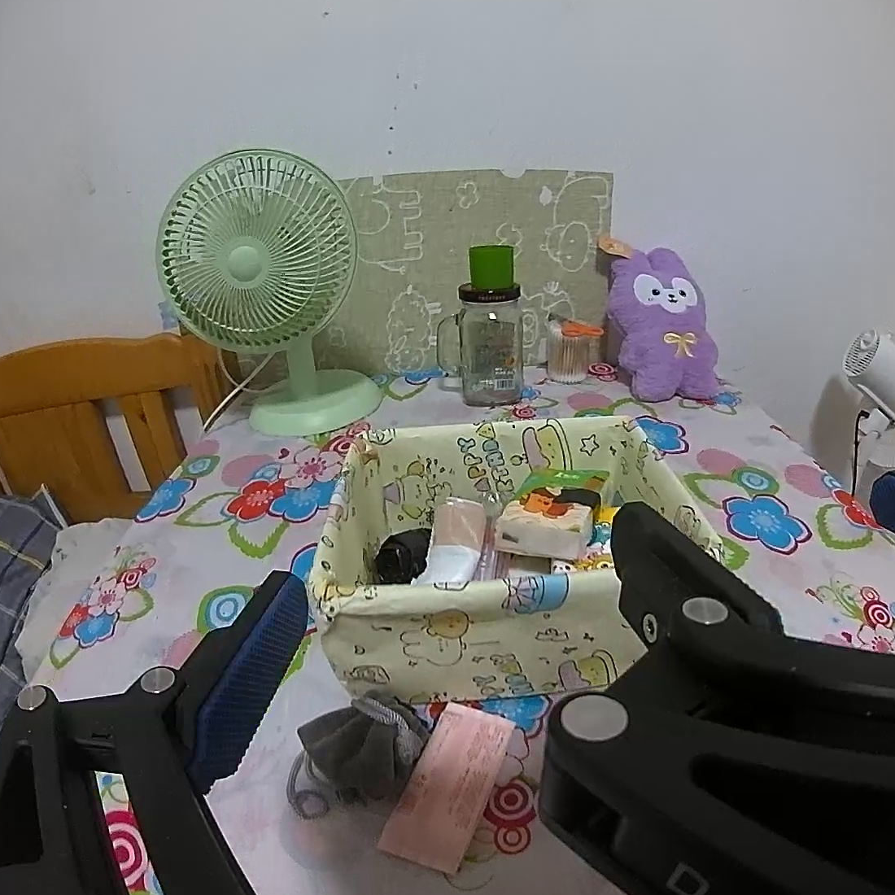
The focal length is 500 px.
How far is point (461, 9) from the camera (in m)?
0.482
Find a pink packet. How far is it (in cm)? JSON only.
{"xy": [447, 783], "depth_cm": 20.0}
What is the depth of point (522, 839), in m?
0.179
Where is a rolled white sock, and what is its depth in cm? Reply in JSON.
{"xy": [451, 564], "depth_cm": 26.7}
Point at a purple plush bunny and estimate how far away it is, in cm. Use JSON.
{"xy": [663, 324], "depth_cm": 58.7}
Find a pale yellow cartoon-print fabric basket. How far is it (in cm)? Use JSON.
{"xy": [484, 637], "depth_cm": 22.0}
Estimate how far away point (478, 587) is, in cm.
20.3
